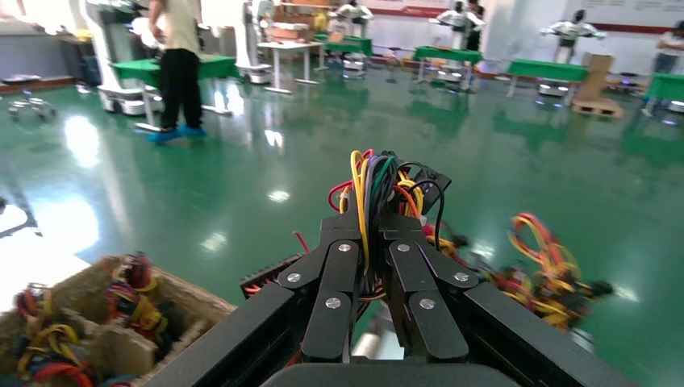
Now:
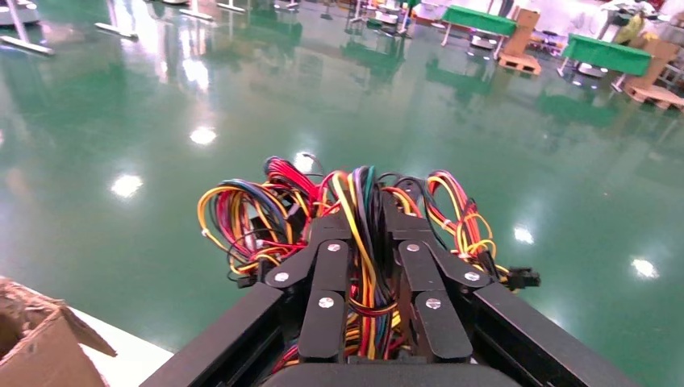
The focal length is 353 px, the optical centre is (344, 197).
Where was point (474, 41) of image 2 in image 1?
[543, 90]
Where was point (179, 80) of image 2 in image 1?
[262, 147]
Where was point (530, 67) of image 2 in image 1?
[609, 110]
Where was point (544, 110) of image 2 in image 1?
[632, 154]
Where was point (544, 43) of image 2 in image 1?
[622, 84]
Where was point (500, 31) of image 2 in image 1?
[570, 78]
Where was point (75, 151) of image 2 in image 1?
[182, 212]
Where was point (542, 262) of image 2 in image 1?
[649, 321]
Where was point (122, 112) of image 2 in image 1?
[218, 177]
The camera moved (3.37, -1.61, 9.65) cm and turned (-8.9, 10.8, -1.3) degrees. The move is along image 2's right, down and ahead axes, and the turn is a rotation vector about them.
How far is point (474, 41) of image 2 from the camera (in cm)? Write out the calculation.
Same point in image 1: (543, 90)
Lens distortion: small
Without the rotation = (543, 90) rotated by (8.9, -10.8, 1.3) degrees = (474, 43)
Shift in y = 43 - 41 = 2 px, too small to triangulate
Depth ~ 624.9 cm
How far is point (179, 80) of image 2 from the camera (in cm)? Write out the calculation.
Same point in image 1: (262, 147)
Lens distortion: small
Without the rotation = (262, 147) rotated by (8.9, -10.8, 1.3) degrees = (185, 81)
Shift in x = 185 - 179 = 6 px, too small to triangulate
Depth ~ 292.4 cm
